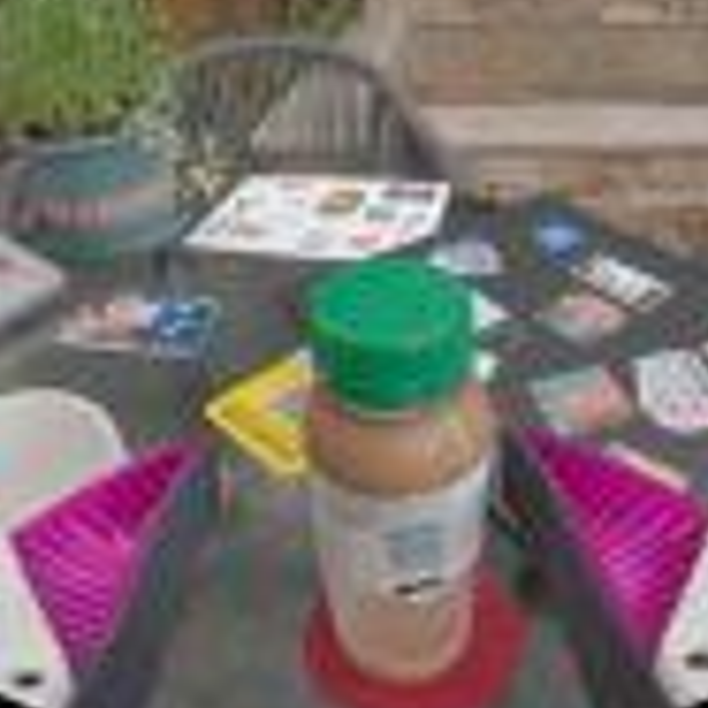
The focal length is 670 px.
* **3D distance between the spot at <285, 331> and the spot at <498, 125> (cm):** 133.9
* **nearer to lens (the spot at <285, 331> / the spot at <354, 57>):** spot at <285, 331>
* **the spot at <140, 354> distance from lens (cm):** 43.6
